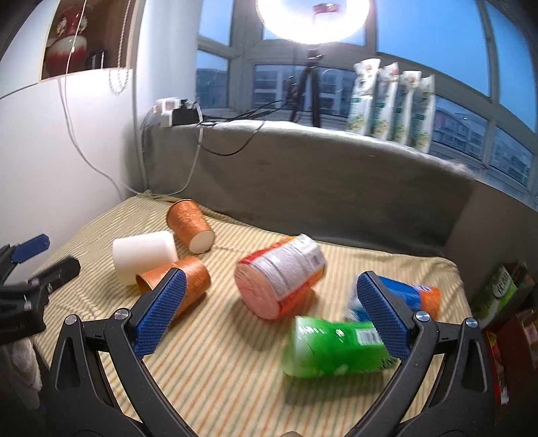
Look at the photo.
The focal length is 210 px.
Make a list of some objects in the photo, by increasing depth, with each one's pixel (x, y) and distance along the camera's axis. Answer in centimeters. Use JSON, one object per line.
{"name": "green plastic bottle", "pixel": [314, 347], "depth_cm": 15.0}
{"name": "white cylinder", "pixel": [132, 255], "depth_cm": 23.5}
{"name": "orange paper cup", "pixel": [198, 278], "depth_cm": 24.0}
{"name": "orange paper cup", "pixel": [184, 217], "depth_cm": 33.3}
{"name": "white and green pouch", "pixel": [409, 80], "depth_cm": 37.6}
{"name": "black tripod", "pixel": [313, 58], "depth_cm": 38.6}
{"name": "white and green pouch", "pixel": [424, 108], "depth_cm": 39.0}
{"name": "white and green pouch", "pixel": [388, 76], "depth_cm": 40.4}
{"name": "white and green pouch", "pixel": [362, 95], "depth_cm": 43.9}

